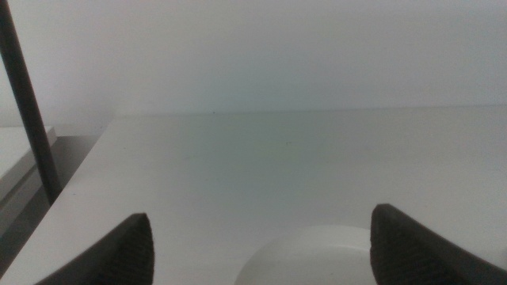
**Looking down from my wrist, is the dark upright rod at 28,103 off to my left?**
Yes

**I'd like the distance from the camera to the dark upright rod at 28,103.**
About 16.4 in

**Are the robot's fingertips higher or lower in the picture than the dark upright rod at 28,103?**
Lower

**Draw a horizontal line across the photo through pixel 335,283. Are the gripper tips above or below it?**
Above

